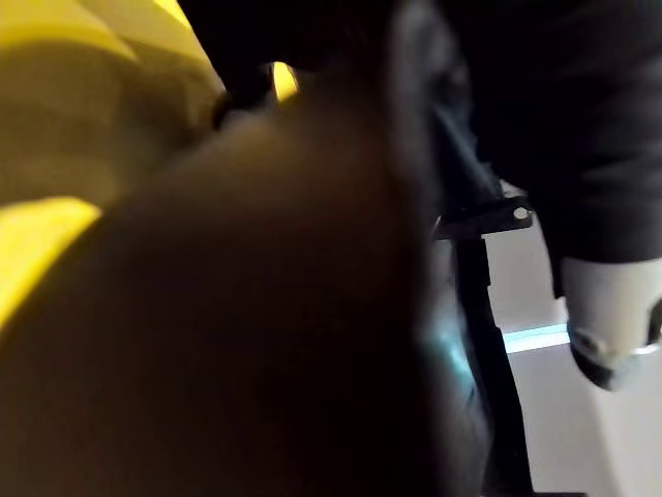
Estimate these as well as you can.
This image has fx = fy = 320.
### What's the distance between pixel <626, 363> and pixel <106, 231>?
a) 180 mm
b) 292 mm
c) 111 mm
a)

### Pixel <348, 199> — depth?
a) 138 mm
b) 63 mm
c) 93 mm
b)

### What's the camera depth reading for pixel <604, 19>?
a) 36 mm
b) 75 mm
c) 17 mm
b)

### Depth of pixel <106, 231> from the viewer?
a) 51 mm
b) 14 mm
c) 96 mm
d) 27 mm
a)

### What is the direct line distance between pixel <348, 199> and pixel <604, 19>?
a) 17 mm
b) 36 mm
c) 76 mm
c)

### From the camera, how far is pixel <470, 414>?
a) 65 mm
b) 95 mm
a)

